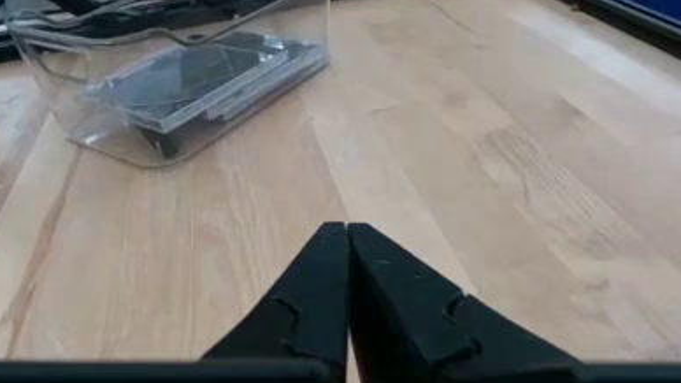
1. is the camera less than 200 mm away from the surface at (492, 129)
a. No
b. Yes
a
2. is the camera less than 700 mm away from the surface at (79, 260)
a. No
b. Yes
b
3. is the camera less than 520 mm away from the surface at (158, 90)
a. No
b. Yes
b
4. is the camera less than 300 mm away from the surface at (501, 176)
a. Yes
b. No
b
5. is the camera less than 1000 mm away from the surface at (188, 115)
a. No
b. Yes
b
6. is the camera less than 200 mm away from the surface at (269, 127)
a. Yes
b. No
b
